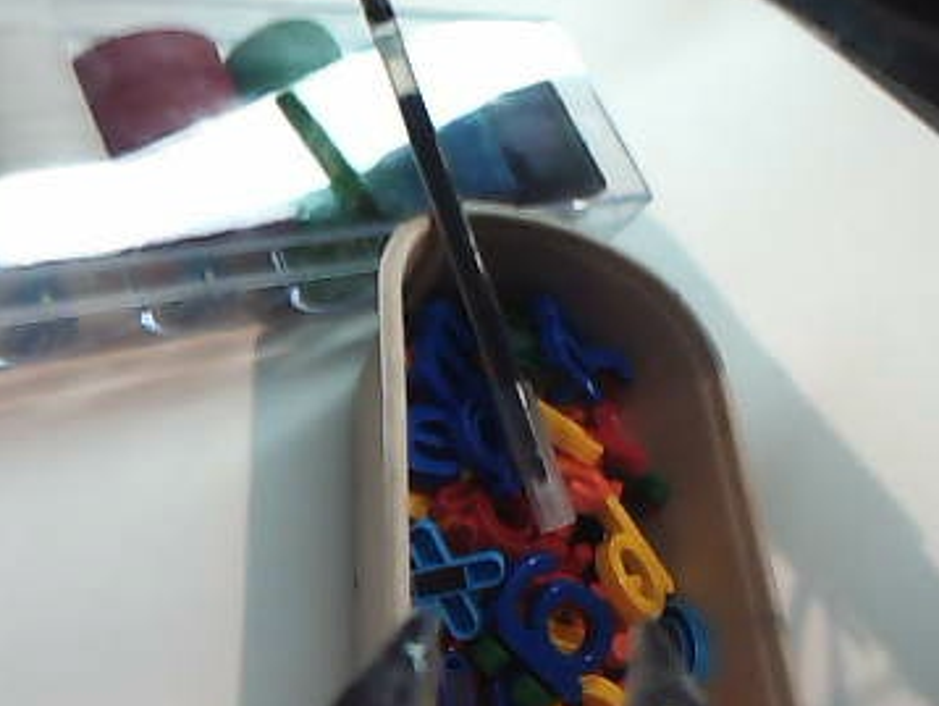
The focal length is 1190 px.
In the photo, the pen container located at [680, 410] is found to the right of the gripper.
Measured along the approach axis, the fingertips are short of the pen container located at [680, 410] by 8 inches.
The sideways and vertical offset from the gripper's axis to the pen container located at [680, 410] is 1 inch to the right and 6 inches down.
